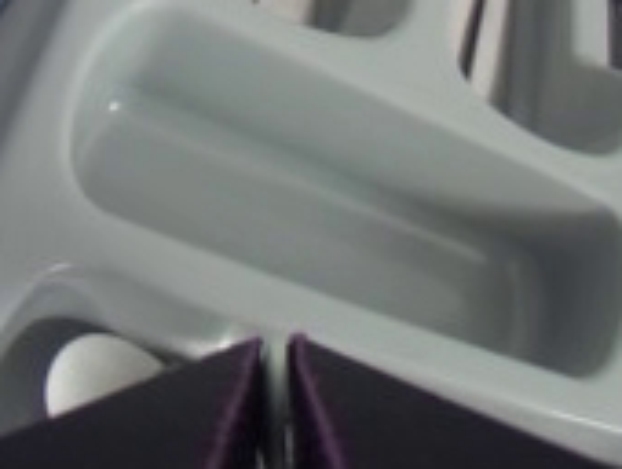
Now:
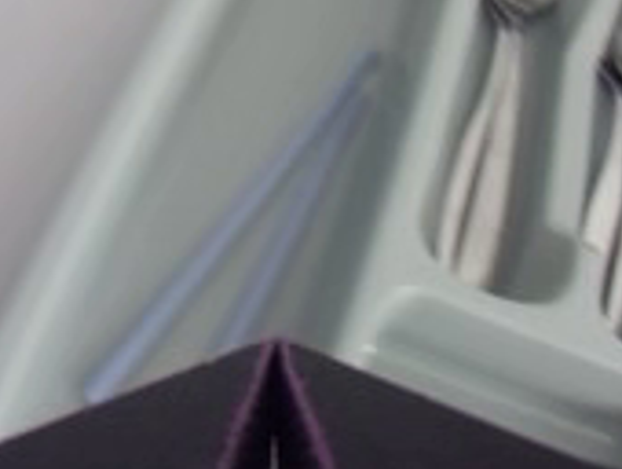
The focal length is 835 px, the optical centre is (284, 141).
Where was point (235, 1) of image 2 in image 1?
out of view
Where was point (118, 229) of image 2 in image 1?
out of view
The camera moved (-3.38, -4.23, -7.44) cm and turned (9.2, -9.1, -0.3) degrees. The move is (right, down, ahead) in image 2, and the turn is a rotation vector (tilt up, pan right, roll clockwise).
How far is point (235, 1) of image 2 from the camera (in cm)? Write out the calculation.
Match in image 1: out of view, so can't triangulate
Estimated depth ≈ 32.2 cm
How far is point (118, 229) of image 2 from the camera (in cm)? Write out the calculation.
Match in image 1: out of view, so can't triangulate
Estimated depth ≈ 25.6 cm
